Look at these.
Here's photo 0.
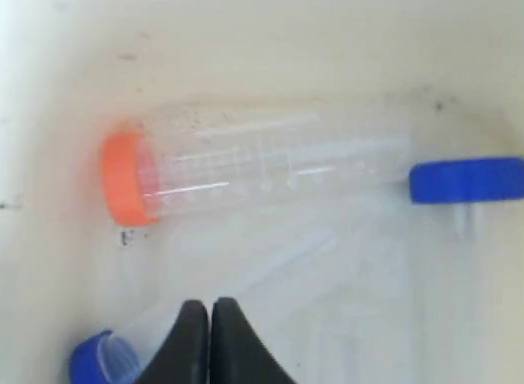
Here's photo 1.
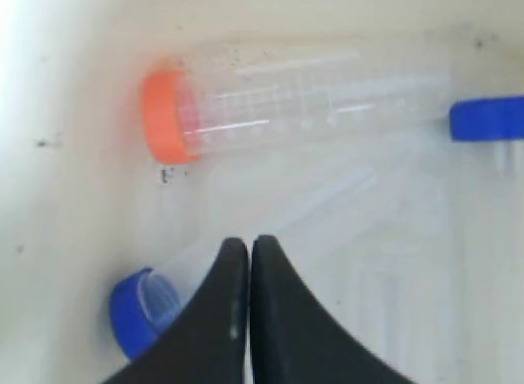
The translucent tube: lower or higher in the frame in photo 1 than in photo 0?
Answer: Higher.
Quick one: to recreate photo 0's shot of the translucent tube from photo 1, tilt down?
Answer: No.
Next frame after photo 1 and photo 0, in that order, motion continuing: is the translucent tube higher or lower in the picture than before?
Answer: Lower.
